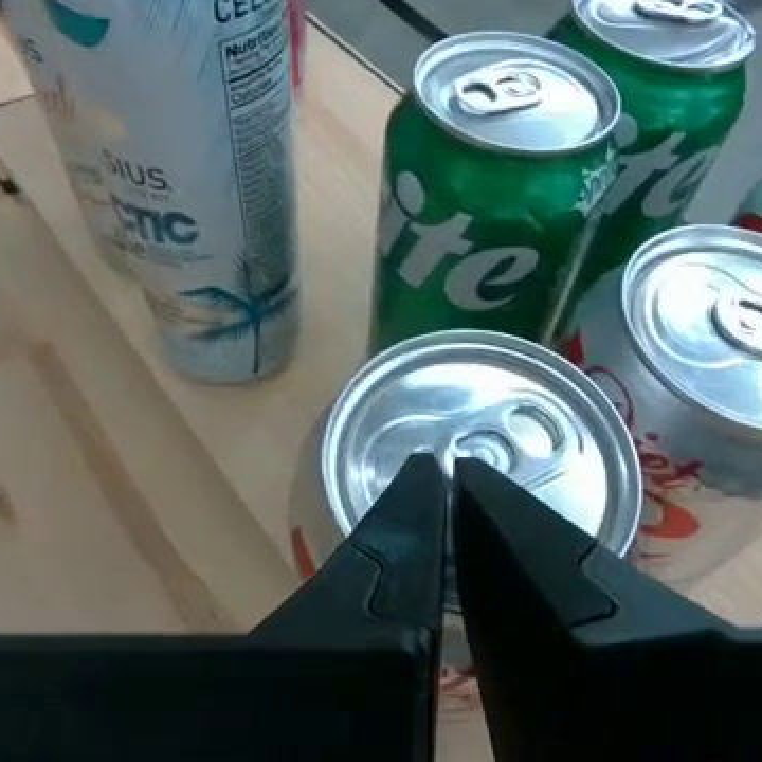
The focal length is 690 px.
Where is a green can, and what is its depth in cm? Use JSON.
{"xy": [496, 168], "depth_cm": 16.7}
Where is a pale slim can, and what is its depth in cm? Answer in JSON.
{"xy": [68, 113], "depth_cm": 17.8}
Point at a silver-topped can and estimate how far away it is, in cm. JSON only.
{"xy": [727, 341], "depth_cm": 13.6}
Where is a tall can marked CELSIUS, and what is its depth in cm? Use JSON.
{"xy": [180, 62], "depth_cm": 15.4}
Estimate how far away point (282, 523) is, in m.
0.234
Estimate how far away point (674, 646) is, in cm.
4.1
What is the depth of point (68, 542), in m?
0.270
